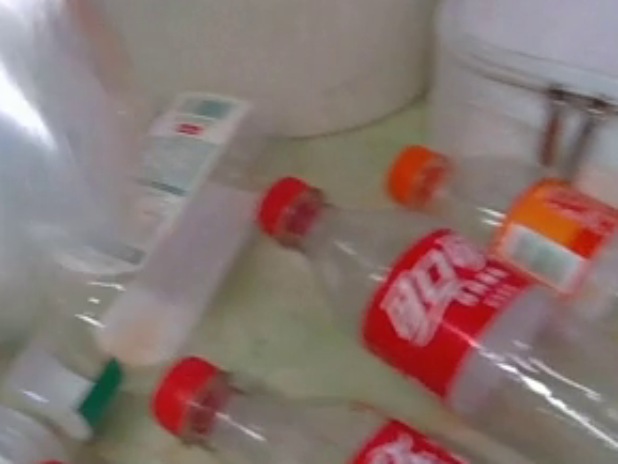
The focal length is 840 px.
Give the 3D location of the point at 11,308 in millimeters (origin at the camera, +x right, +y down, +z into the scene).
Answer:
(-121, 31, 334)

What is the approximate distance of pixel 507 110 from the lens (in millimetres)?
387

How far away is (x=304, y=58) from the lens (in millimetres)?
437

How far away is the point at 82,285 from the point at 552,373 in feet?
0.590

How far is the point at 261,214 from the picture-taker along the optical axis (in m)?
0.382

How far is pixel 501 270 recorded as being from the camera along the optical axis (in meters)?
0.322

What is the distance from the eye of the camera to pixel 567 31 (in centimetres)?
38.4

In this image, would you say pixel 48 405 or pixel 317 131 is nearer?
pixel 48 405

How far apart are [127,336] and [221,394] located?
1.99 inches

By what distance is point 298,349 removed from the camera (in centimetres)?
37.1

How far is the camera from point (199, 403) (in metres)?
0.300

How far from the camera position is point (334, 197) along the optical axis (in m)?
0.444

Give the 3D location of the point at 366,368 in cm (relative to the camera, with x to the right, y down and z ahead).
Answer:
(2.5, 5.9, 36.2)

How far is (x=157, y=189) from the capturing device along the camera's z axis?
0.352 meters

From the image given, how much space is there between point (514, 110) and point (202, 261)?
6.24 inches

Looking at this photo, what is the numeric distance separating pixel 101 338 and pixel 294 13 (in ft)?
0.635

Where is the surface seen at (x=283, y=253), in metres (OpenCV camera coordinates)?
(-0.013, 0.011, 0.414)

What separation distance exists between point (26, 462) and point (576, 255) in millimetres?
222

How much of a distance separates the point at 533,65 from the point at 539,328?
0.408 ft
